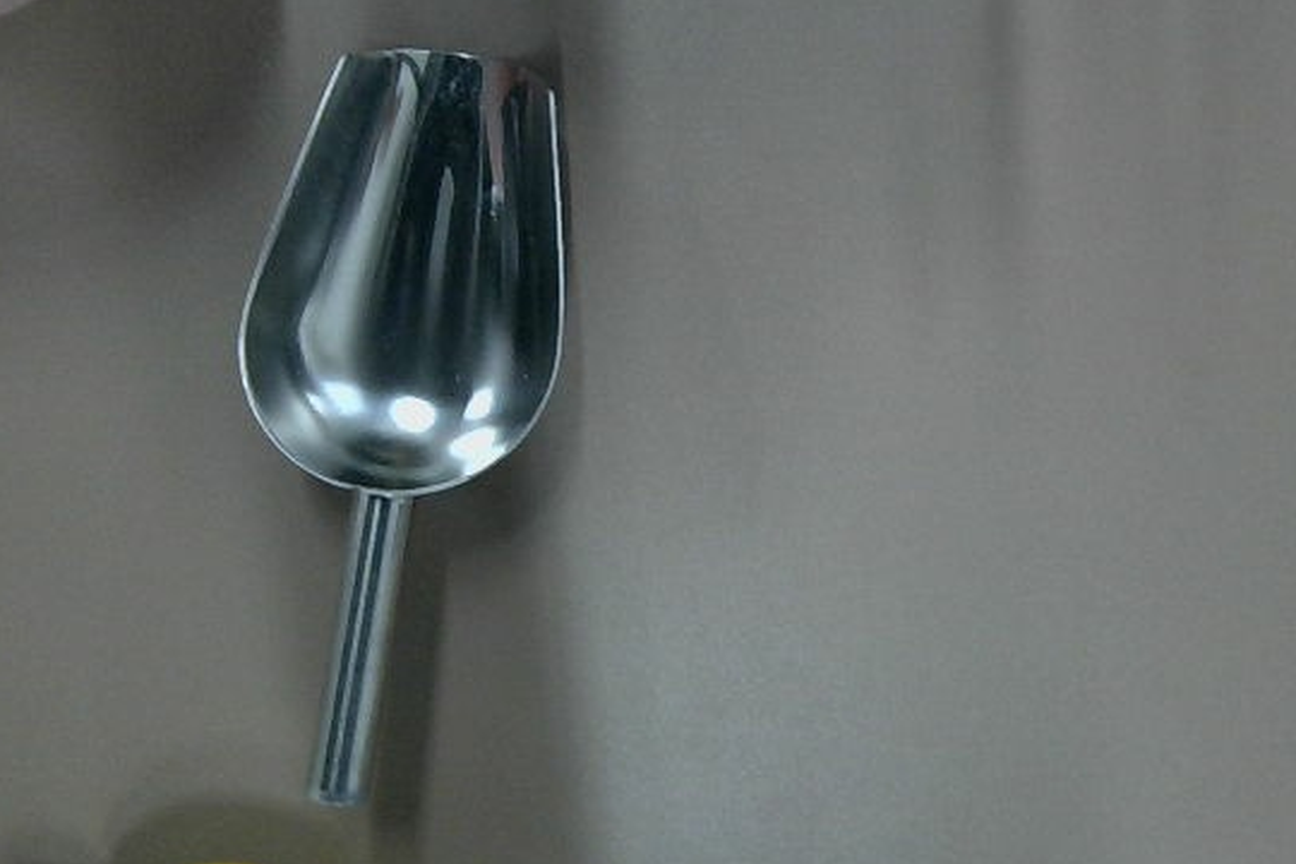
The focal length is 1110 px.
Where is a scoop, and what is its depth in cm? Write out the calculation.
Pixel: (409, 286)
Edges: (242, 366), (493, 462)
Size in pixels = √((493 - 242)² + (462 - 366)²) = 269 px
Actual size ≈ 8.1 cm
Distance = focal length · actual size / size in pixels = 1110 · 8.1 / 269 = 33.4 cm
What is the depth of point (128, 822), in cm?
38.8
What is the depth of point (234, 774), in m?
0.39
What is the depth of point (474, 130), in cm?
35.7
